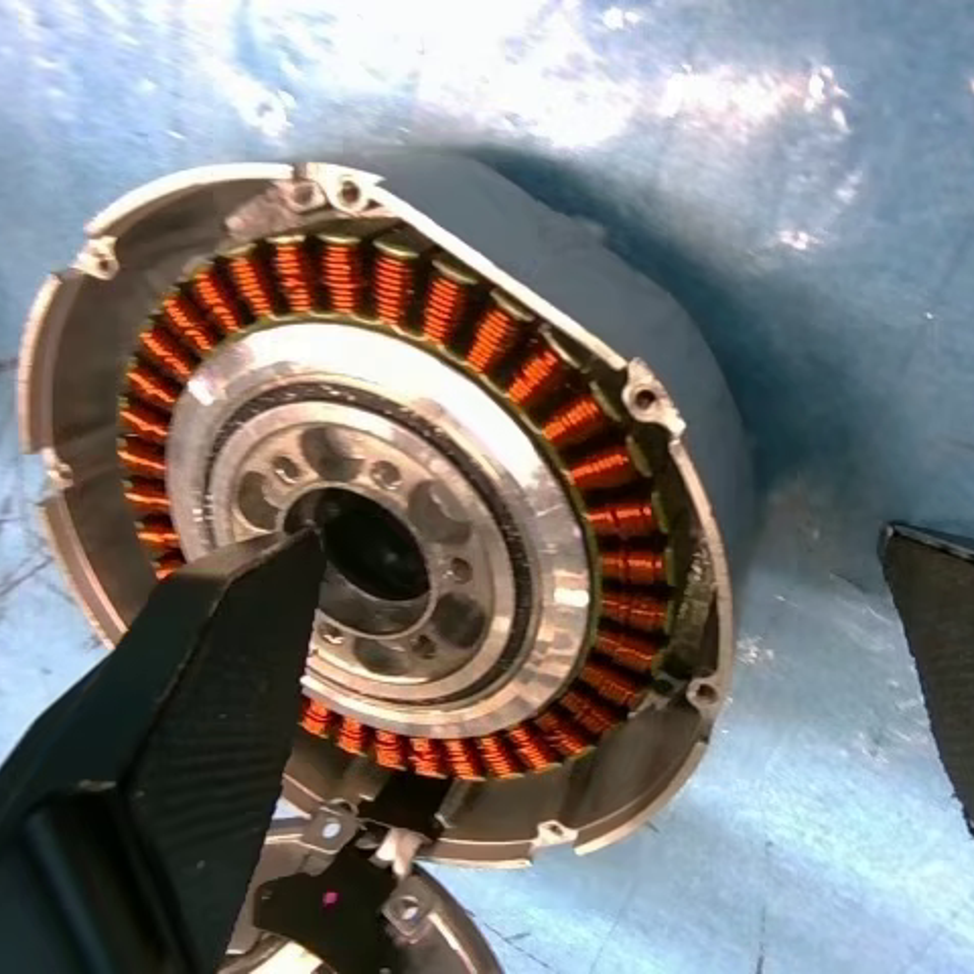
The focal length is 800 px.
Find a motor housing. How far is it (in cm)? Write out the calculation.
Location: (378, 510)
Edges: (96, 219), (707, 738)
Size in the image = sqrt((707 - 96)**2 + (738 - 219)**2) = 802 px
Physical size ~ 10.0 cm
Depth = focal length * physical size / size in the image = 800 * 10.0 / 802 = 10.0 cm
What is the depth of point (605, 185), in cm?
9.9
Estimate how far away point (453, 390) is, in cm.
8.8
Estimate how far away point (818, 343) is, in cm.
9.8
